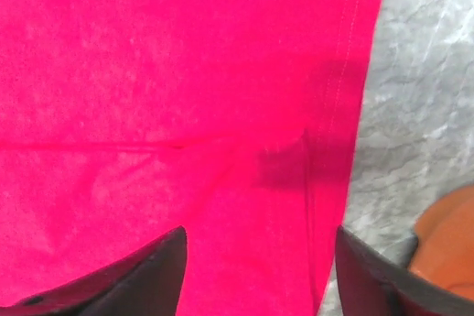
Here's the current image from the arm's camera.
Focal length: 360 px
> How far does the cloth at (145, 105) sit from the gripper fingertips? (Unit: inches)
~4.2 inches
